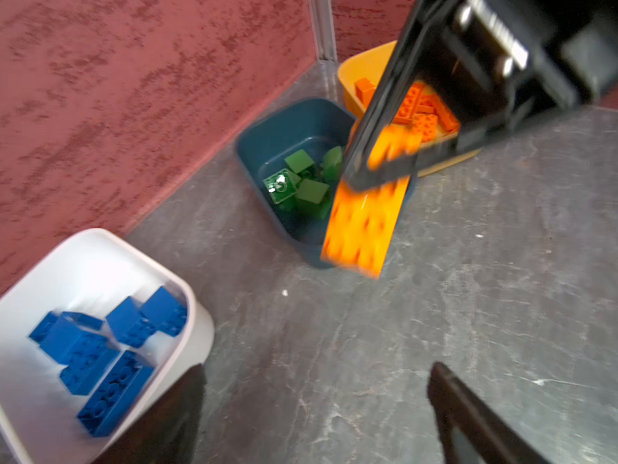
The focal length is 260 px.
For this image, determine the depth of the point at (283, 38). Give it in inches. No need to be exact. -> 21 inches
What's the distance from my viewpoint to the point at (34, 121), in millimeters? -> 316 millimeters
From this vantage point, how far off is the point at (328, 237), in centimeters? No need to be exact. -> 13 centimeters
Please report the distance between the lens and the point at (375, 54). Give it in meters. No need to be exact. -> 0.44 meters
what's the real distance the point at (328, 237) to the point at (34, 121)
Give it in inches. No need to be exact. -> 16 inches
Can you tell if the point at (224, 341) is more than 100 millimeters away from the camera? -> yes
